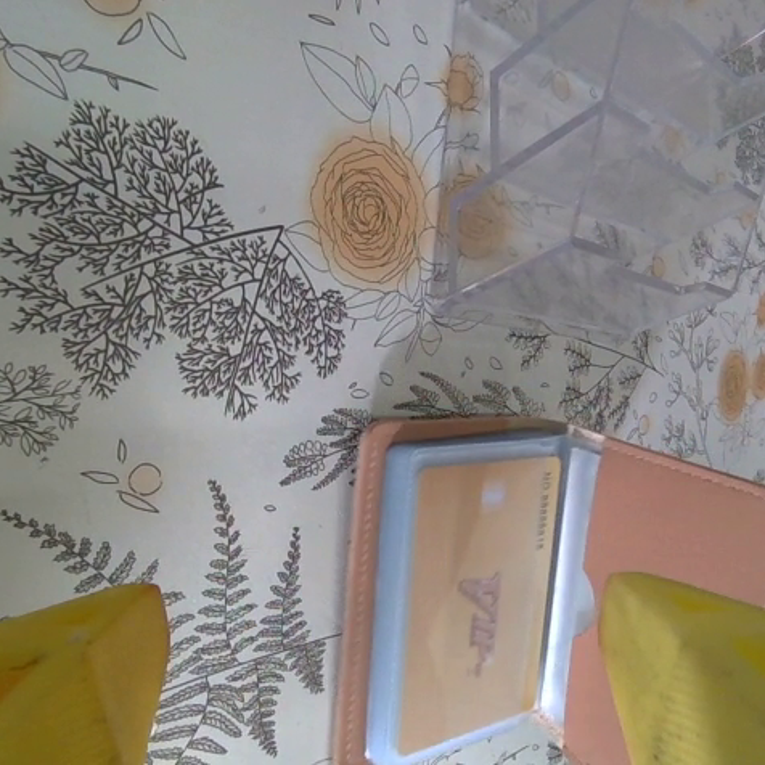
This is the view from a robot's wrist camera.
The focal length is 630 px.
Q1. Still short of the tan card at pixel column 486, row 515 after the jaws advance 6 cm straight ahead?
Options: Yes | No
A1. Yes

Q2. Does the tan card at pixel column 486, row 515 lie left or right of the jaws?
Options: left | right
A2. right

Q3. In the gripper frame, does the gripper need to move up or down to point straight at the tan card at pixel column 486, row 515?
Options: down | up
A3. down

